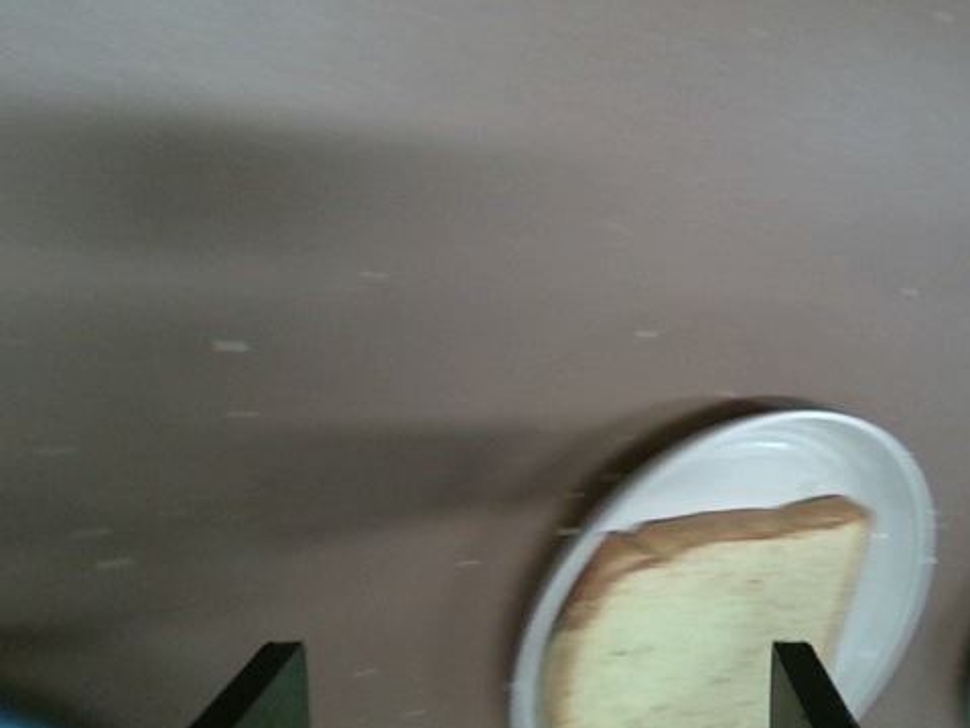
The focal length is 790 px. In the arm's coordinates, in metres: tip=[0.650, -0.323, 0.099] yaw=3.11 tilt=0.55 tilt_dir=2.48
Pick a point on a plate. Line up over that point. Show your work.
Plate: pixel (891, 473)
Where the gripper would land: (409, 441)
Gap right in the picture: about 0.198 m
Gap up in the picture: about -0.057 m
Picture right, in the arm's axes = (cos(yaw), sin(yaw)) = (cos(3.11), sin(3.11)) = (-1.000, 0.032)
Picture up, in the arm's axes = (-sin(yaw), cos(yaw)) = (-0.032, -1.000)
Move = gap right * picture right + gap up * picture up = 0.198 * (-1.000, 0.032) + (-0.057) * (-0.032, -1.000) = (-0.196, 0.063) m
New position = tip + move = (0.650, -0.323) + (-0.196, 0.063) = (0.454, -0.260) m
Length of the move = sqrt((-0.196)^2 + 0.063^2) = 0.206 m
Lined up to begin with (within 0.02 m)? 0.206 >= 0.02, so no
